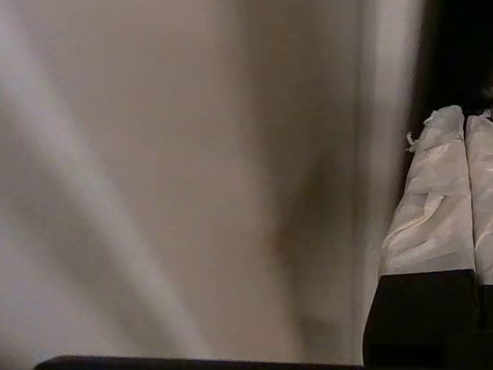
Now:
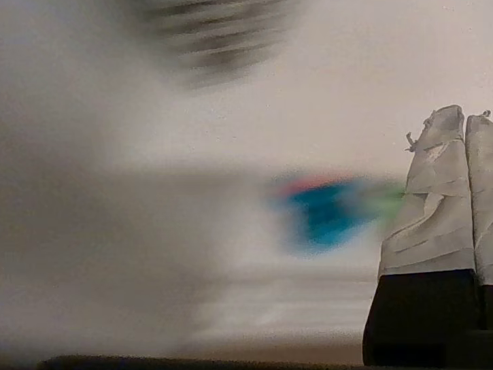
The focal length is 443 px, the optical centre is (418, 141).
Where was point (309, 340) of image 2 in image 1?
out of view
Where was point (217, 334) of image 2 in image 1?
out of view
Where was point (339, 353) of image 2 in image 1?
out of view
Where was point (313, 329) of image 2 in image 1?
out of view
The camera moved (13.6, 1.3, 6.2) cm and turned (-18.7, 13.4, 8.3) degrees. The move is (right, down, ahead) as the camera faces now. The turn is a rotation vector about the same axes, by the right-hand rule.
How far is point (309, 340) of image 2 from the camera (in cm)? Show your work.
Match in image 1: out of view, so can't triangulate
Depth: about 73.8 cm
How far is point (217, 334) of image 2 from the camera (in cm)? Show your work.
Match in image 1: out of view, so can't triangulate
Depth: about 70.0 cm
